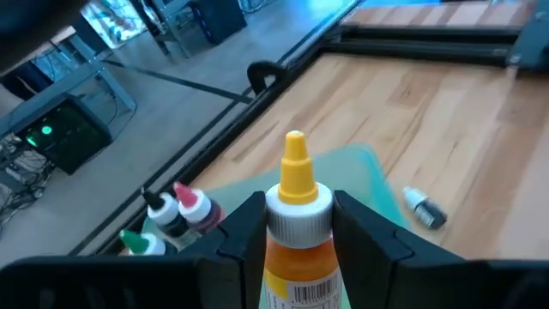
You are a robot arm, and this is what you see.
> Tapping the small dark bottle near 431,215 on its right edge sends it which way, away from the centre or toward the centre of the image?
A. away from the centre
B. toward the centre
B
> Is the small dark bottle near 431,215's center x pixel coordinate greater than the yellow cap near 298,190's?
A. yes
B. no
A
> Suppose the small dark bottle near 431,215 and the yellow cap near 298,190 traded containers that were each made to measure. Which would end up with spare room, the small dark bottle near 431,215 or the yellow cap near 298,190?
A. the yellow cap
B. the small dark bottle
A
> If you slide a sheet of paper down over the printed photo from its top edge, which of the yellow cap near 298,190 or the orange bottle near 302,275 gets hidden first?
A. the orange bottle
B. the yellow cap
B
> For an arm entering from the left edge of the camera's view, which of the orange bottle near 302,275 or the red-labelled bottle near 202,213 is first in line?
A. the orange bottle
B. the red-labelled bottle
B
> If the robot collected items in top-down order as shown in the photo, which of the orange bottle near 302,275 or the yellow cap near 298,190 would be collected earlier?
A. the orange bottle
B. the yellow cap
B
